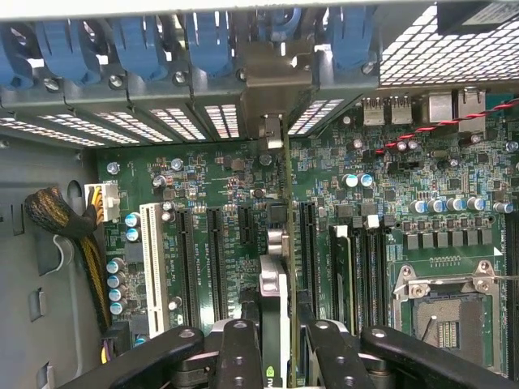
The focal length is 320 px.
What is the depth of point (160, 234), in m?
0.207
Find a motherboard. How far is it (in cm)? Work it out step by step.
Pixel: (399, 239)
Endpoints: (113, 221), (506, 244)
Span in the image = √((506 − 113)² + (244 − 221)²) = 394 px
Real span ≈ 27.1 cm
Distance from the camera = focal length × real span / span in the image = 320 × 27.1 / 394 = 22.0 cm
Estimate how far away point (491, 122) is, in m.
0.218
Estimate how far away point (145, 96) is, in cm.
10.3
